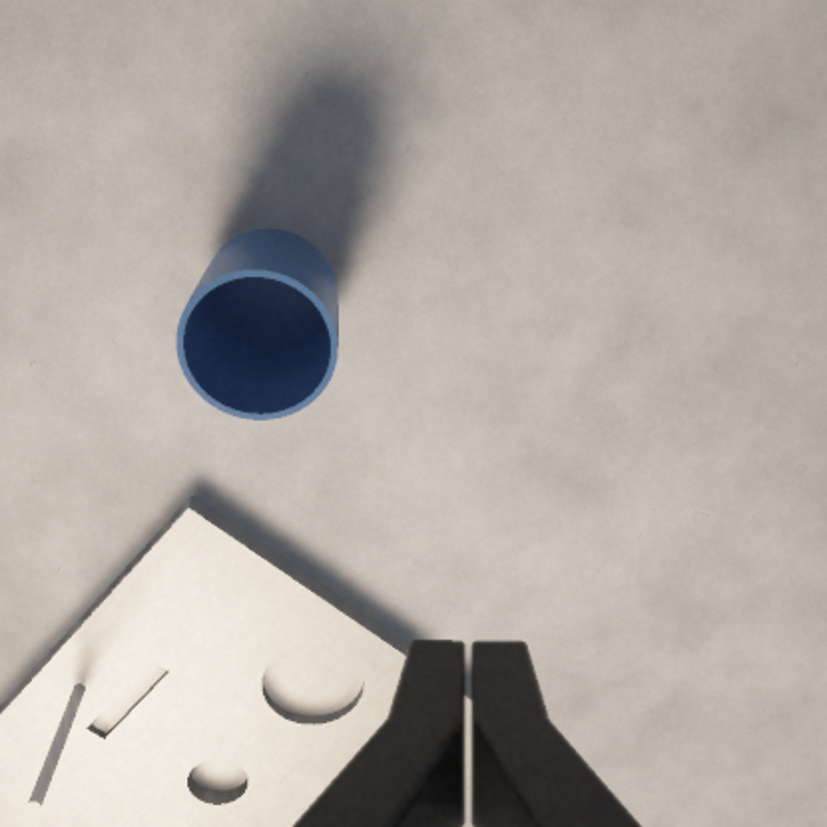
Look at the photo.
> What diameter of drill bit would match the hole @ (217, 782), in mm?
29 millimetres
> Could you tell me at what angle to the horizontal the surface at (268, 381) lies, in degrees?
89°
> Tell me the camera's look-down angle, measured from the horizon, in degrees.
66°
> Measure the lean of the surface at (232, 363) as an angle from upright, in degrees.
1°
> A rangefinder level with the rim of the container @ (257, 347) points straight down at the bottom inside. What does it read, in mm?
60 millimetres
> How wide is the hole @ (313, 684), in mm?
47 millimetres
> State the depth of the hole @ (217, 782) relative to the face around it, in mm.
8 millimetres
